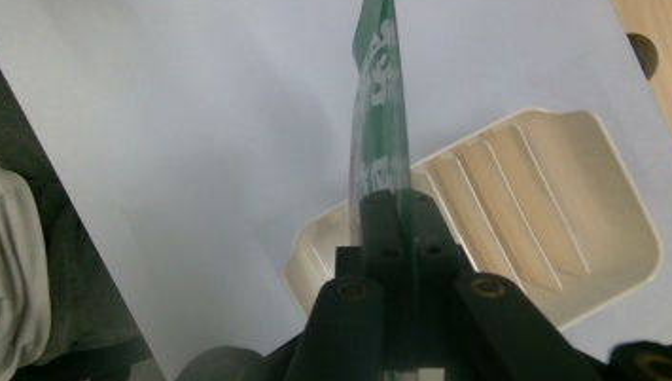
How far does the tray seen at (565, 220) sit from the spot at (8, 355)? Approx. 593 millimetres
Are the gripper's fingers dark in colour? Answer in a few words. Yes, they are black.
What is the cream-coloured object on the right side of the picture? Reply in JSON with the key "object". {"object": "ridged plastic tray"}
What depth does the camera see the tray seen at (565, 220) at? Approx. 318 millimetres
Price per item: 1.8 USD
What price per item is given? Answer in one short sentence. The price per item is 1.8 USD.
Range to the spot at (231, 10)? Approx. 358 millimetres
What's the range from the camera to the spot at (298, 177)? Approx. 360 millimetres
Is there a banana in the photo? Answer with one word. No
